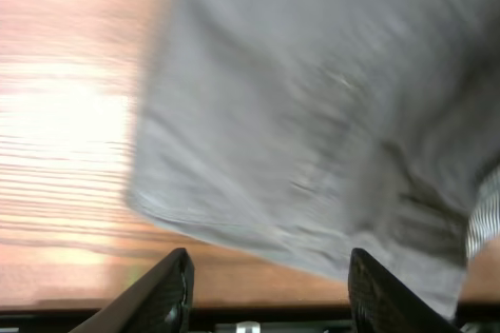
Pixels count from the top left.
Does the grey cloth at (343, 96) lie left or right of the jaws?
a. left
b. right
Answer: b. right
please estimate depth for the grey cloth at (343, 96)
a. 43.4 centimeters
b. 22.9 centimeters
Answer: b. 22.9 centimeters
